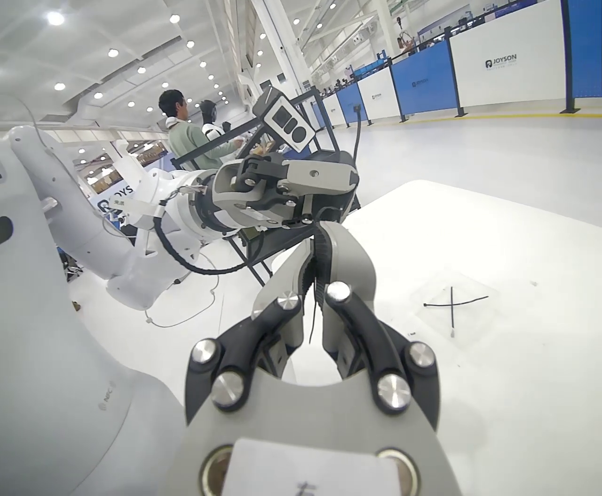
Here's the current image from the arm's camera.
**I'd like to know which is nearer the camera: the cross seen at (452, 303) or the surface at (106, 116). Reply in plain English.**
Comparing how far the cross seen at (452, 303) and the surface at (106, 116) are from the camera, the nearer is the cross seen at (452, 303).

**How much farther into the scene does the surface at (97, 177) lie than the surface at (378, 116)? Give it in meters. No need to be exact. Reply in plain English.**
Behind the surface at (378, 116), at a greater camera distance, sits the surface at (97, 177), by 0.9 m.

**The surface at (473, 86) and the surface at (547, 57): which is further from the camera? Reply in plain English.**
In terms of distance to the camera, between the surface at (473, 86) and the surface at (547, 57) the larger belongs to the surface at (473, 86).

